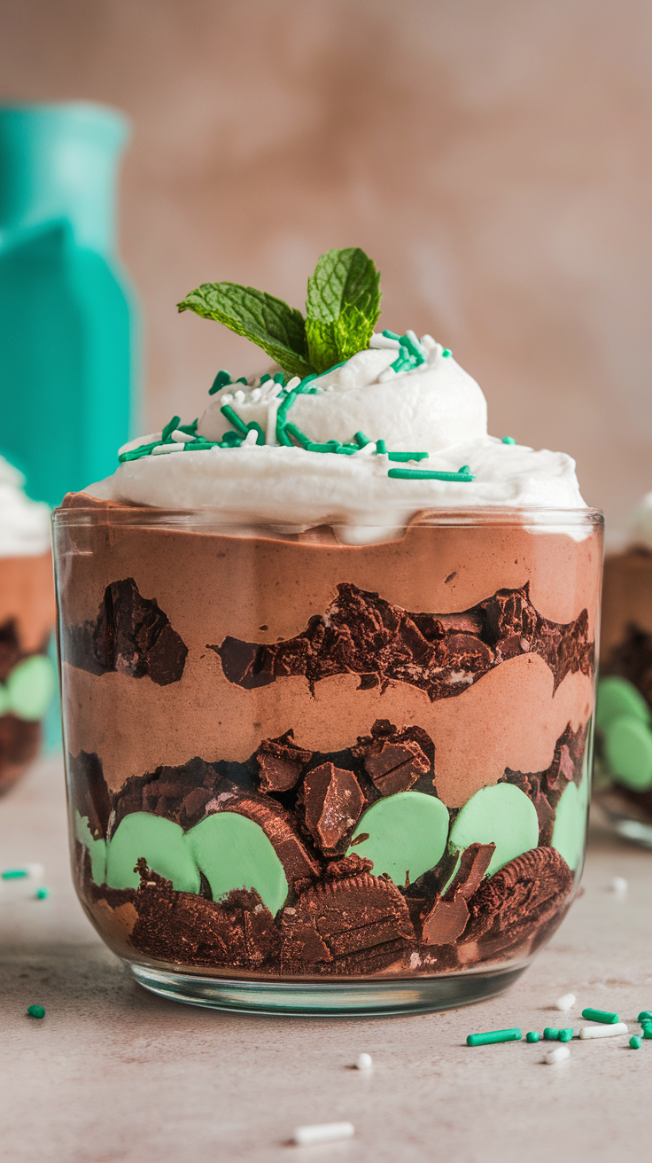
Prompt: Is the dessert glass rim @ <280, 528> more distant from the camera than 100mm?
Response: yes

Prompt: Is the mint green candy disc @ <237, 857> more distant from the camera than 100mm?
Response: yes

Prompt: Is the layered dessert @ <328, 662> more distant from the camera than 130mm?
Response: yes

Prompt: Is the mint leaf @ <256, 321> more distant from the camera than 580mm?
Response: no

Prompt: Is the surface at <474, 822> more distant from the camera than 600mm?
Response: no

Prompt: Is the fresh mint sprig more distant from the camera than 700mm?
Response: no

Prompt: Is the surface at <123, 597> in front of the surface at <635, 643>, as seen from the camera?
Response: yes

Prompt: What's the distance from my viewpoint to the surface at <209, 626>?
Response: about 254mm

